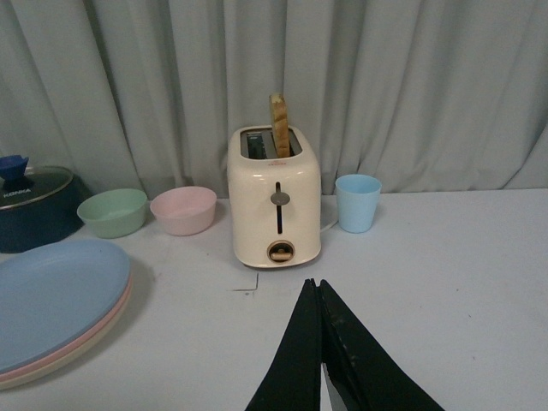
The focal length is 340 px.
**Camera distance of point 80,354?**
About 37.8 cm from the camera.

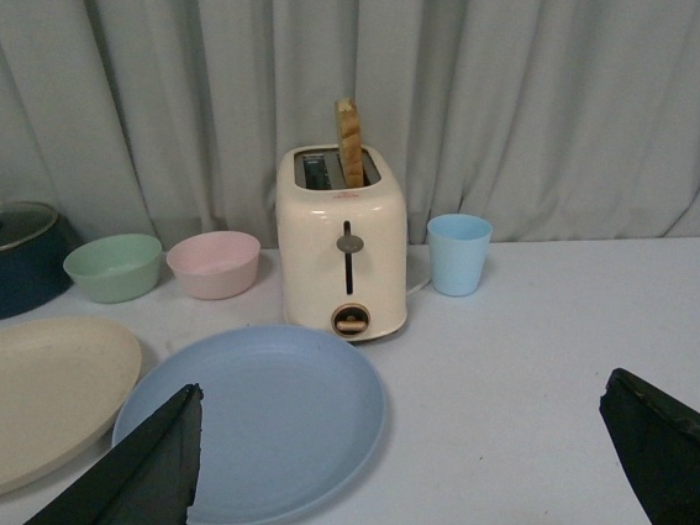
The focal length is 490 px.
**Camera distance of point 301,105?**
About 61.5 cm from the camera.

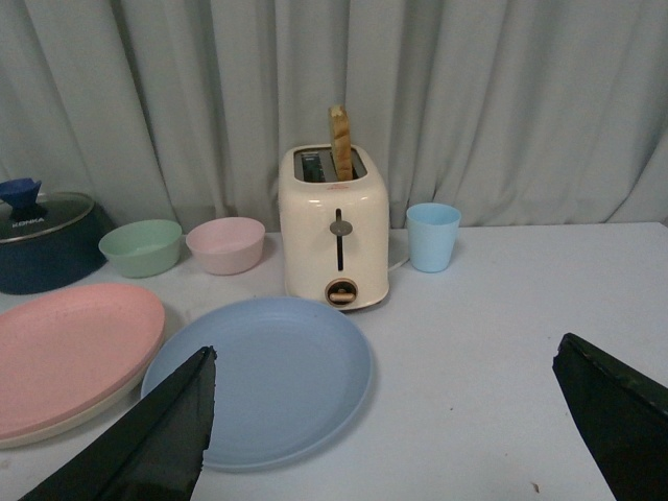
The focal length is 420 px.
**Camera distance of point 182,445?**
About 8.2 cm from the camera.

